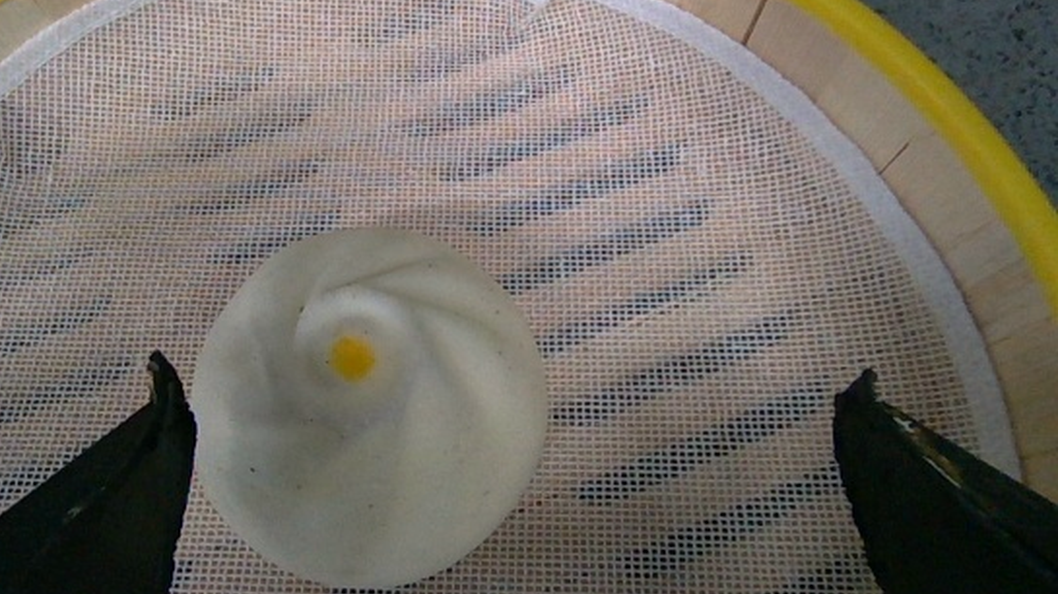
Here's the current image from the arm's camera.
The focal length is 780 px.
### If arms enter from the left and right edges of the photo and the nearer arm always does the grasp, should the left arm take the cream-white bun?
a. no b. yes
b.

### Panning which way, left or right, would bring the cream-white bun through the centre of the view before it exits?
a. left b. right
a.

